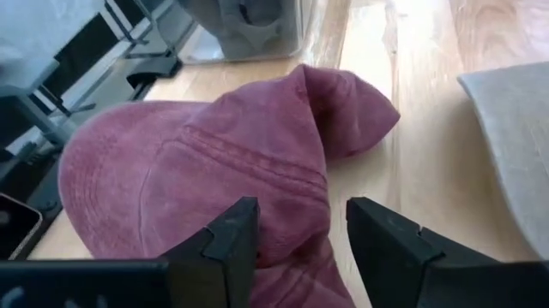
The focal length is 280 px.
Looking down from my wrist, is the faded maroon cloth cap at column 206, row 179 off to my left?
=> yes
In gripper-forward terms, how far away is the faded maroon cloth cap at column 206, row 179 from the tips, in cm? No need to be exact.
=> 1 centimetre
